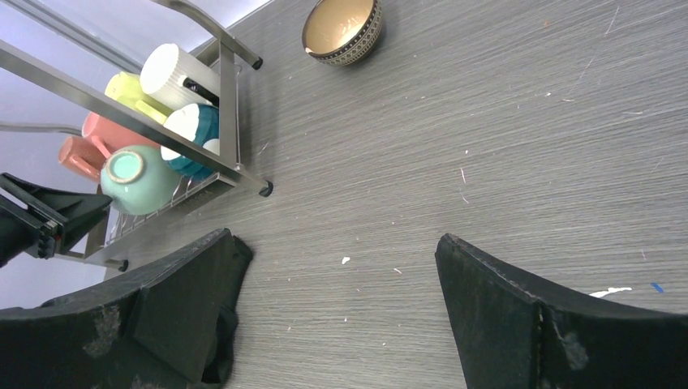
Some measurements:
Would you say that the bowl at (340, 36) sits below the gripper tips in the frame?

No.

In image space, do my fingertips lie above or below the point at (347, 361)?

Above.

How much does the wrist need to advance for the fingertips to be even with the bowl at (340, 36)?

13.6in.

